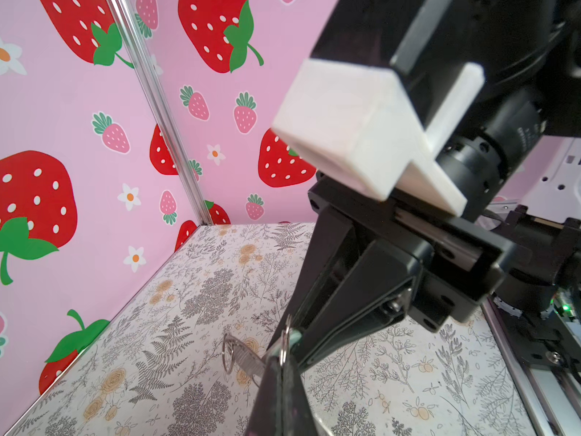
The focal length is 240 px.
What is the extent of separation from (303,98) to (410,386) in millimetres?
384

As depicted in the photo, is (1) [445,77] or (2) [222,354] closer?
(1) [445,77]

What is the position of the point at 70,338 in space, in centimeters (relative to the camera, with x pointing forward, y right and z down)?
(47.1, -44.9, 22.9)

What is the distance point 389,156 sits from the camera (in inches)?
2.52

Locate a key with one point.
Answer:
[249, 362]

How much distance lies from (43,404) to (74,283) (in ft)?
0.651

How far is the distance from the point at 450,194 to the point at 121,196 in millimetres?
695

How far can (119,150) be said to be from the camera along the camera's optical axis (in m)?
0.594

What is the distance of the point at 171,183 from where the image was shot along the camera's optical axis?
0.748 metres

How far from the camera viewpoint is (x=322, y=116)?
0.063 metres

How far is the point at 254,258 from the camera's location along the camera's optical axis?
611mm

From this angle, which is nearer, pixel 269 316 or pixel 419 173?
pixel 419 173

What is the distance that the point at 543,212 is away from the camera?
304mm

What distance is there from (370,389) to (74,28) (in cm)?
83.6

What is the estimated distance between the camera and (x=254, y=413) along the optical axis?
2.52 inches

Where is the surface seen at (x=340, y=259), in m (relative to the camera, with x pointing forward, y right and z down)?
(0.132, 0.027, 0.022)

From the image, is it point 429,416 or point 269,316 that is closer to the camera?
point 429,416

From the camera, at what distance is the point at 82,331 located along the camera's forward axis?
1.616 ft
